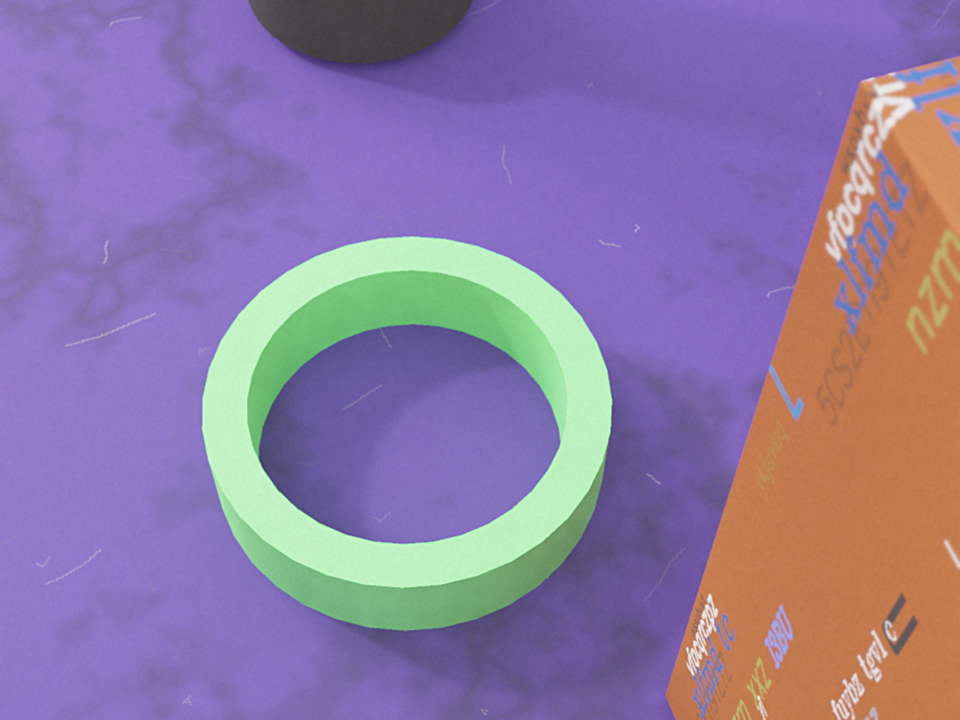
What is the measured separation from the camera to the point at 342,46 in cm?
43.9

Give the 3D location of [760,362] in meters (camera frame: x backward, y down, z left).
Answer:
(-0.393, 0.001, -0.073)

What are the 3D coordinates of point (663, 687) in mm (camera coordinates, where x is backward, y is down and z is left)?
(-345, 75, -42)

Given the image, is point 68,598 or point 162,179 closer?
point 68,598

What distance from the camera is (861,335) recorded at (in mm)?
193

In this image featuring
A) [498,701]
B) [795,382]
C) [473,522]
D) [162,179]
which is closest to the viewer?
[795,382]

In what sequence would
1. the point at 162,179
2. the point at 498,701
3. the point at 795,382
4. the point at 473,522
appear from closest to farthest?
the point at 795,382, the point at 498,701, the point at 473,522, the point at 162,179

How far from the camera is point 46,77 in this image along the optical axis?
1.461 feet

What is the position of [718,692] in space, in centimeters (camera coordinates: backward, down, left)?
(-30.1, 6.6, -4.7)

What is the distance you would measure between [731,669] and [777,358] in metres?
0.088

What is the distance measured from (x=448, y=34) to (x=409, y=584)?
0.193 m

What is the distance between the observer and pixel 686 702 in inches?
12.87

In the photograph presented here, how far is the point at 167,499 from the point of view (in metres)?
0.370

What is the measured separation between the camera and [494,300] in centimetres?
37.9

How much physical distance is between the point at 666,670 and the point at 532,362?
8.6 centimetres

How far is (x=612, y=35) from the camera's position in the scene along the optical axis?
457 millimetres

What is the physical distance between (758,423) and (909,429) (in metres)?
0.052

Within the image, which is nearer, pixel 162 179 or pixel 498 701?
pixel 498 701

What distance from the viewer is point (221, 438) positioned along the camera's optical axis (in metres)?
0.352

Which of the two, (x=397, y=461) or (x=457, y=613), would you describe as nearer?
(x=457, y=613)

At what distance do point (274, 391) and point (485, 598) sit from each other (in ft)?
0.263

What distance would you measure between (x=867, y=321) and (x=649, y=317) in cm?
21.0

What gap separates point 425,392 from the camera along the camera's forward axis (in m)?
0.387
